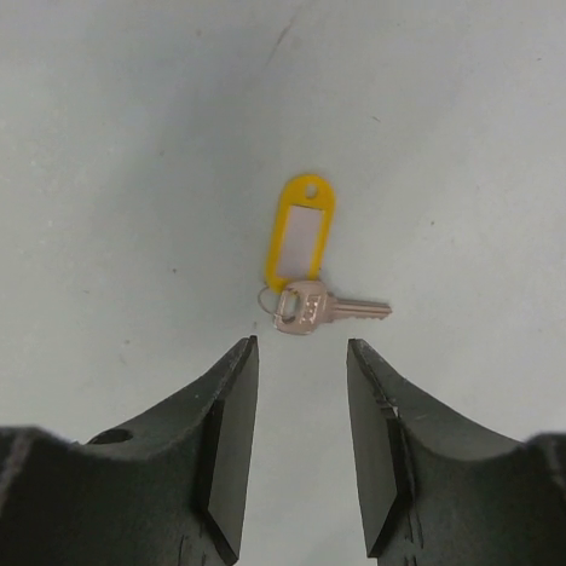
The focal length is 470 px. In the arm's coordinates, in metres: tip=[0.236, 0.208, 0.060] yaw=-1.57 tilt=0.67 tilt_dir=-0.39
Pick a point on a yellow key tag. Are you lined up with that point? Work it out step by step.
Yellow key tag: pixel (306, 204)
Going straight down, the gripper lands at: (272, 308)
Offset right in the picture ≈ 0.013 m
Offset up in the picture ≈ 0.040 m
Picture right, in the arm's axes = (cos(yaw), sin(yaw)) = (cos(-1.57), sin(-1.57)) = (0.001, -1.000)
Picture up, in the arm's axes = (-sin(yaw), cos(yaw)) = (1.000, 0.001)
Move = offset right · picture right + offset up · picture up = 0.013 · (0.001, -1.000) + 0.040 · (1.000, 0.001) = (0.040, -0.013) m
New position = tip + move = (0.236, 0.208) + (0.040, -0.013) = (0.276, 0.195) m
Distance to move = √(0.040² + (-0.013)²) = 0.042 m
Lined up (within 0.02 m)? 0.042 ≥ 0.02, so no
